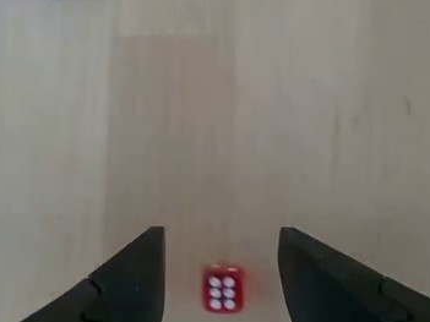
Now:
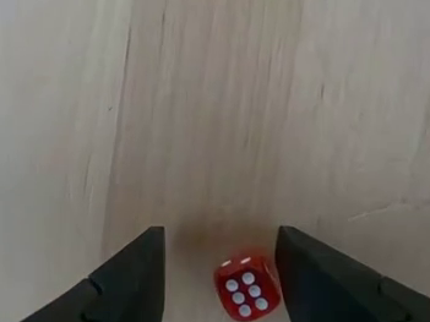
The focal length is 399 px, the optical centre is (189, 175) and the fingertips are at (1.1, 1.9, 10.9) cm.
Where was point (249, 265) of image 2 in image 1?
[227, 270]
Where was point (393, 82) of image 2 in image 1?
[305, 127]
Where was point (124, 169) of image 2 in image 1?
[115, 207]
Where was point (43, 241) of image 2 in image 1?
[56, 272]
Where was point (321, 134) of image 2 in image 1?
[259, 168]
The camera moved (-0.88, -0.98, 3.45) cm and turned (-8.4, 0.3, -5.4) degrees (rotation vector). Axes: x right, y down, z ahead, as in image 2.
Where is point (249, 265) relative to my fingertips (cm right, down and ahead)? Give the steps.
In image 1: (227, 270)
Lens distortion: small
With the camera's turn undone = (227, 270) rotated by (8.4, -0.3, 5.4) degrees = (218, 213)
Parallax in y = 213 - 265 = -52 px
Pixels from centre = 213 - 175 = 38 px
Depth = (focal length * move down - pixels from centre * move ahead) / parallax = (399 * (-0.98) - 38 * 3.45) / (-52) = (-391.02 - 131.1) / (-52) = -522.12 / (-52) = 10.0 cm
Right of the camera = (x - centre x) * depth / focal length = (249 - 189) * 10.0 / 399 = 1.5 cm
Down from the camera = (y - centre y) * depth / focal length = (265 - 175) * 10.0 / 399 = 2.3 cm
From the fingertips = (right, down, depth) - fingertips = (1.5, 2.3, 10.0) - (1.1, 1.9, 10.9) = (0.4, 0.4, -0.9) cm
Between the fingers? yes
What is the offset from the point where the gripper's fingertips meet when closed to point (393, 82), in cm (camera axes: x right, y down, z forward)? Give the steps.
In image 1: (305, 127)
Lens distortion: small
With the camera's turn undone = (305, 127) rotated by (8.4, -0.3, 5.4) degrees = (313, 78)
Parallax in x = 313 - 393 = -80 px
Pixels from centre = 313 - 189 = 124 px
Depth = (focal length * move right - pixels from centre * move ahead) / parallax = (399 * (-0.88) - 124 * 3.45) / (-80) = (-351.12 - 427.8) / (-80) = -778.92 / (-80) = 9.7 cm
Right of the camera = (x - centre x) * depth / focal length = (393 - 189) * 9.7 / 399 = 5.0 cm
Down from the camera = (y - centre y) * depth / focal length = (82 - 175) * 9.7 / 399 = -2.3 cm
From the fingertips = (right, down, depth) - fingertips = (5.0, -2.3, 9.7) - (1.1, 1.9, 10.9) = (3.9, -4.2, -1.2) cm
Between the fingers? no
